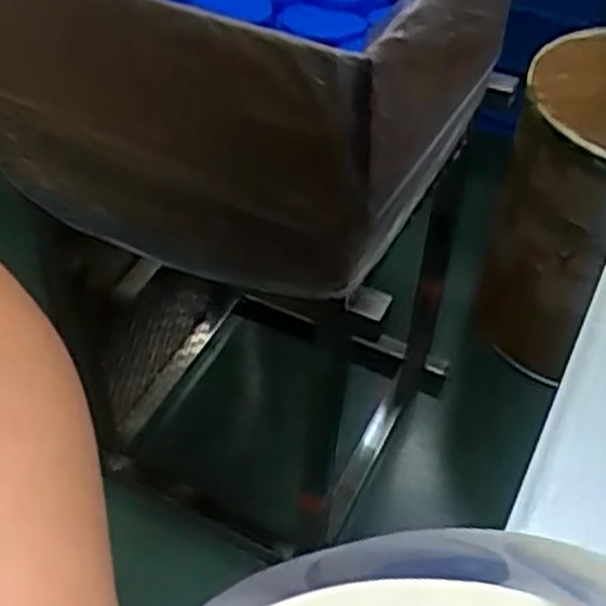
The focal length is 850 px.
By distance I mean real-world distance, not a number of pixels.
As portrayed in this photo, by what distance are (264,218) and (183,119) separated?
115 millimetres

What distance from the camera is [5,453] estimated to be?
0.877 ft

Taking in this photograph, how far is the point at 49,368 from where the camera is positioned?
11.82 inches

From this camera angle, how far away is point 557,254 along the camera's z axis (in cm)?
141.2

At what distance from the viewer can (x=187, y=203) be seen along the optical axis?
0.818 metres

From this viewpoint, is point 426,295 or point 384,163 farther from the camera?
point 426,295

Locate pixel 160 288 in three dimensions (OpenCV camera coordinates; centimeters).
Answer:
(-23.9, -2.4, 141.5)

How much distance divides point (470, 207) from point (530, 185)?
0.478ft

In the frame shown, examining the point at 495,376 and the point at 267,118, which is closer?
the point at 267,118

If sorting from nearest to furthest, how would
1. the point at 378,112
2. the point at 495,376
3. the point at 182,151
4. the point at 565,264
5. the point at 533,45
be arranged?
the point at 378,112 < the point at 182,151 < the point at 565,264 < the point at 495,376 < the point at 533,45

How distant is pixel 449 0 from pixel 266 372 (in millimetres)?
1177

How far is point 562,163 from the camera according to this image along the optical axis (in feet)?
4.245

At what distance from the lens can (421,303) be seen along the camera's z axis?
1485 mm

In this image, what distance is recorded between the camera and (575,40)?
54.53 inches

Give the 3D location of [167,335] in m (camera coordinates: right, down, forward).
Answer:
(-0.241, 0.057, 1.508)

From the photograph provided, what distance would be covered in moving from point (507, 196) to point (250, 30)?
84.7 centimetres

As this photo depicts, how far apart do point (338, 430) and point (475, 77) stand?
1043 millimetres

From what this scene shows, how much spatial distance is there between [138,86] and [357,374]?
3.317 ft

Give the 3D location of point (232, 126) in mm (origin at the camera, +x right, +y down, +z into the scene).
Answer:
(-59, -149, 711)

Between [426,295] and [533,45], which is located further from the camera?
[533,45]

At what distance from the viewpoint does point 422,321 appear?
1533 mm

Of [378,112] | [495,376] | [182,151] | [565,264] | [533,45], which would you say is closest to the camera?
[378,112]

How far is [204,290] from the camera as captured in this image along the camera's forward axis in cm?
157.0
